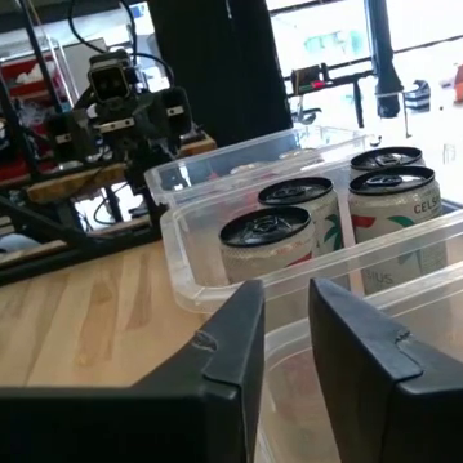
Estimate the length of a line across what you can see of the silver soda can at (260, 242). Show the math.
True span ≈ 5.2 cm
Edges: (222, 255), (312, 225)
Span in pixels = √((312 − 222)² + (255 − 225)²) = 95 px
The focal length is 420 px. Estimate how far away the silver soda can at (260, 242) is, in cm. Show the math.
Depth = focal length × true span / span in pixels = 420 × 5.2 / 95 = 23.0 cm
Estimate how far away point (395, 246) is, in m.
0.215
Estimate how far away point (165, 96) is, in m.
0.559
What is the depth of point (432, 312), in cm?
21.6
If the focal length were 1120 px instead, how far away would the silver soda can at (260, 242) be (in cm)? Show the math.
Depth = focal length × true span / span in pixels = 1120 × 5.2 / 95 = 61.3 cm
